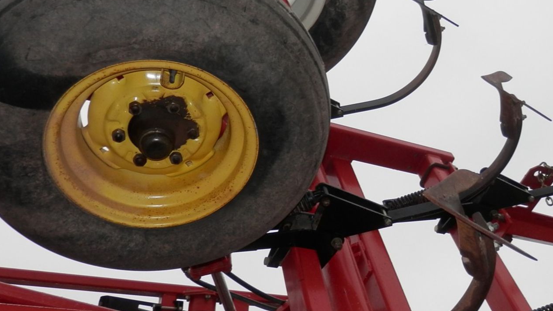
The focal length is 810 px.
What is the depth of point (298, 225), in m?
2.047
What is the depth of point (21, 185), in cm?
157.6
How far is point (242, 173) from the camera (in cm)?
170.5
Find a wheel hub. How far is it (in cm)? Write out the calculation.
Pixel: (150, 144)
Endpoints: (44, 142), (256, 144)
Size in pixels = √((256 − 44)² + (144 − 142)²) = 212 px
Real size ≈ 44.2 cm
Distance = focal length × real size / size in pixels = 810 × 44.2 / 212 = 168.9 cm
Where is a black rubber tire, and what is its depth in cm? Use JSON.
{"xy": [126, 29], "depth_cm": 148.2}
